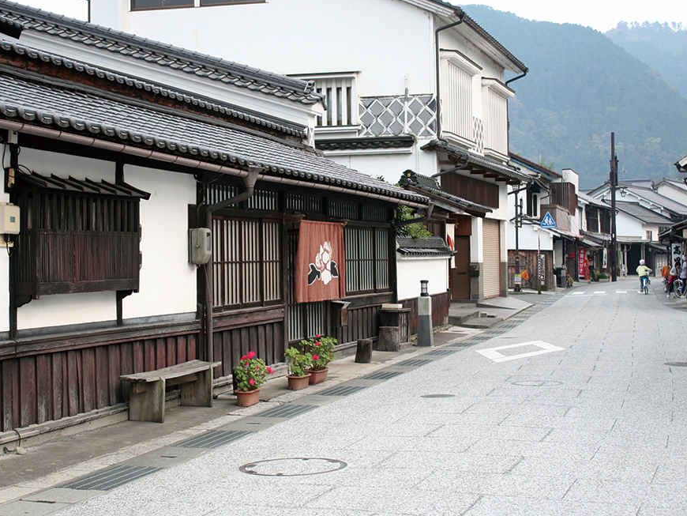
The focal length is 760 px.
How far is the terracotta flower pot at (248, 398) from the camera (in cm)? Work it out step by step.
Endpoints: (234, 392), (259, 392)
True span ≈ 36.7 cm
Span in the image = 259 - 234 = 25 px
Distance from the camera = focal length * true span / span in the image = 760 * 36.7 / 25 = 1115.7 cm
